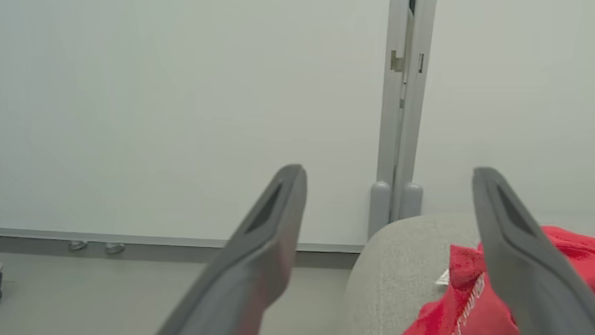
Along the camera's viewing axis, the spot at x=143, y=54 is 80 cm out.
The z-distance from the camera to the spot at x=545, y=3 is 65 cm.
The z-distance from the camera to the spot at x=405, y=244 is 48 cm.
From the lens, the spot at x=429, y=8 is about 69 cm away.
